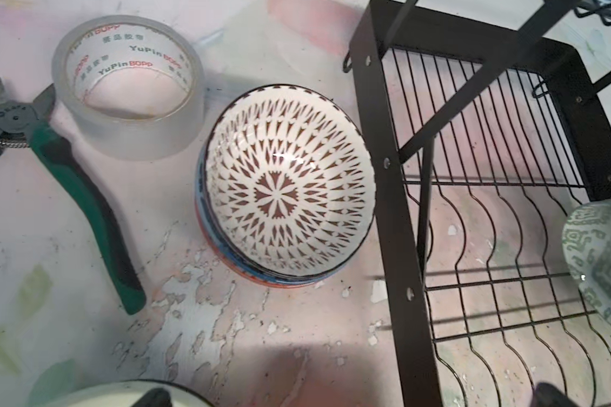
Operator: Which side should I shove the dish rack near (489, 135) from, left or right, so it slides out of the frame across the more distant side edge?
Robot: right
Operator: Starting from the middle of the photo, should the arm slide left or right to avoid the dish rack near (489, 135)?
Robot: left
